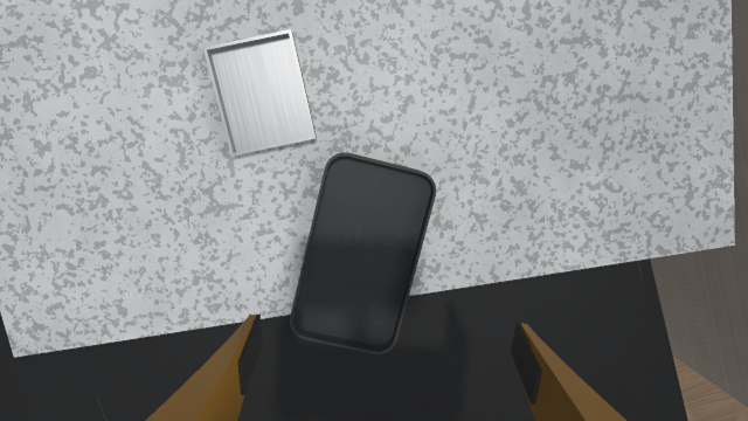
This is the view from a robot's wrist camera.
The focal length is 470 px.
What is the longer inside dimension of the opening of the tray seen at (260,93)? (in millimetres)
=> 61
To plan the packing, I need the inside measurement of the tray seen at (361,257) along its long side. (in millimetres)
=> 120
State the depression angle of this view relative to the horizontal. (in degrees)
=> 80
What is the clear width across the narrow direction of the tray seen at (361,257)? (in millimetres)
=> 68
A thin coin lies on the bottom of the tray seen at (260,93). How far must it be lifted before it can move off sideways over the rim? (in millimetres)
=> 8
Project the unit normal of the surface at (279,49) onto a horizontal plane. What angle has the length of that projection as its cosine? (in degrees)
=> 90
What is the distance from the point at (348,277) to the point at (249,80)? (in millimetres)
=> 140
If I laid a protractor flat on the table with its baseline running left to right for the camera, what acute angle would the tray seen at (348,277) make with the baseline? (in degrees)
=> 76
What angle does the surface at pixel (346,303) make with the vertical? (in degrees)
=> 90
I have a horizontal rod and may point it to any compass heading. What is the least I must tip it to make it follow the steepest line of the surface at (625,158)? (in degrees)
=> 0
